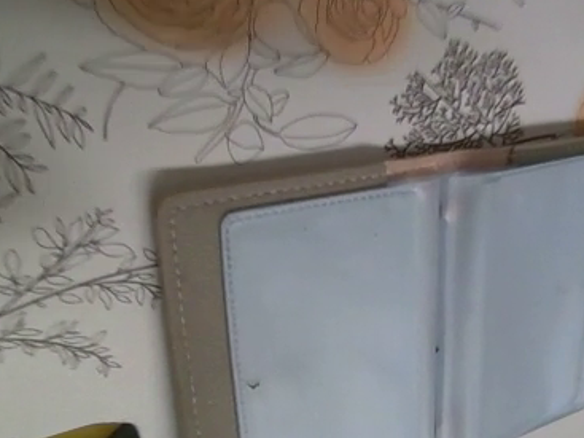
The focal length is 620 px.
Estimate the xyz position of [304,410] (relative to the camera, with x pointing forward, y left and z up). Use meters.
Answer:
(0.162, -0.004, -0.050)

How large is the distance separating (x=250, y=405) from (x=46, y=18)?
0.097 meters

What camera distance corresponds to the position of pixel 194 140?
140 millimetres

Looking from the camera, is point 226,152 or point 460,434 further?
point 460,434

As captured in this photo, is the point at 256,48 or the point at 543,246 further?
the point at 543,246

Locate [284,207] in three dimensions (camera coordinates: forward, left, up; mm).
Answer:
(146, 2, 3)

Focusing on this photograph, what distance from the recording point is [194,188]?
0.143m

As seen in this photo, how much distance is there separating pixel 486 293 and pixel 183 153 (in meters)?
0.095

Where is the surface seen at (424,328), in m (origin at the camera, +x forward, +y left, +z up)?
(0.170, -0.037, -0.031)

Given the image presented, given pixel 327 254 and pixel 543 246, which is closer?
pixel 327 254

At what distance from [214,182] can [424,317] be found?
0.069 meters

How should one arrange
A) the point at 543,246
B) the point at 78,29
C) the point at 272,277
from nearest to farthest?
the point at 78,29
the point at 272,277
the point at 543,246

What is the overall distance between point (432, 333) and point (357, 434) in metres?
0.035

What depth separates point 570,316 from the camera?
0.196 m

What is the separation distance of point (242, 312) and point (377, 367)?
43 mm

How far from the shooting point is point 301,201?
14.8 cm

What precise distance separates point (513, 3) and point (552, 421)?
14.3 cm

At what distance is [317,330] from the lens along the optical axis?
0.516 ft

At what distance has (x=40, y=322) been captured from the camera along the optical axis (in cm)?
13.7

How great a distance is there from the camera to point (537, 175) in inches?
6.78

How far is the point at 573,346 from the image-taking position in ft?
0.665

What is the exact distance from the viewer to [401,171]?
0.160 meters

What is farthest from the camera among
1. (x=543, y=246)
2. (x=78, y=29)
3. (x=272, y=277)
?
(x=543, y=246)
